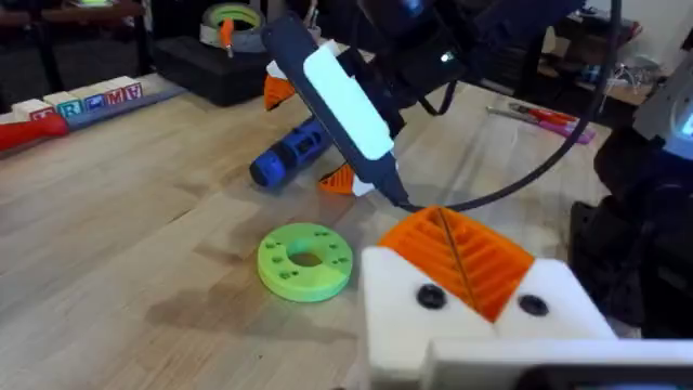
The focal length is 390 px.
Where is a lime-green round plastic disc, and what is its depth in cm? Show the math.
Position in the image: (301, 283)
Edges: (258, 262), (352, 262)
Apparent size = 352 - 258 = 94 px
Real size: about 8.6 cm
Distance = focal length * real size / apparent size = 390 * 8.6 / 94 = 35.7 cm
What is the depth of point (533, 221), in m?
0.506
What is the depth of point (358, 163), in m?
0.299
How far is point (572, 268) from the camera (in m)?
0.437
